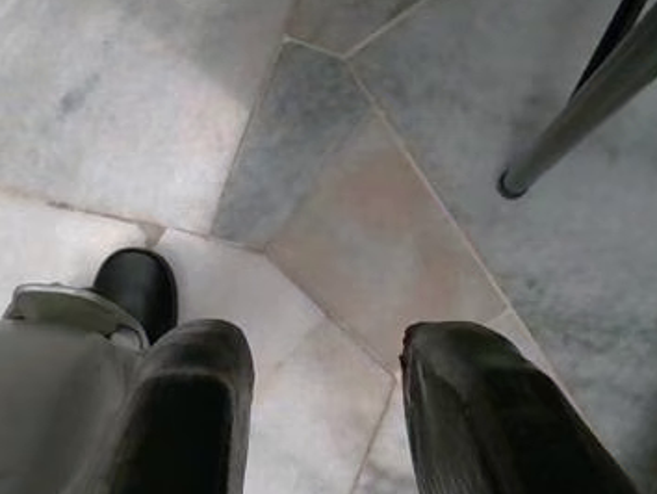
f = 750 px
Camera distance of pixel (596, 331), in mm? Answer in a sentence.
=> The depth is 681 millimeters.
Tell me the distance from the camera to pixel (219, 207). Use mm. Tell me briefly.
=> Roughly 630 millimeters from the viewpoint.
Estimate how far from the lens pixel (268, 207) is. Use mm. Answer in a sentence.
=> It's roughly 636 millimeters from the lens.
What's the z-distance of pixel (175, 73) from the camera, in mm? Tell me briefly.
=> 621 millimeters from the camera.
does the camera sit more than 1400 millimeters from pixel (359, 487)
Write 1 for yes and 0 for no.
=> 0
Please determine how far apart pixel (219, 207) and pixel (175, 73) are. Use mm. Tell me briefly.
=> Roughly 116 millimeters.
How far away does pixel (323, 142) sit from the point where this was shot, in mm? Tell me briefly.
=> Roughly 639 millimeters from the viewpoint.
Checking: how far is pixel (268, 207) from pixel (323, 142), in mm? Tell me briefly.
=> Close to 73 millimeters.
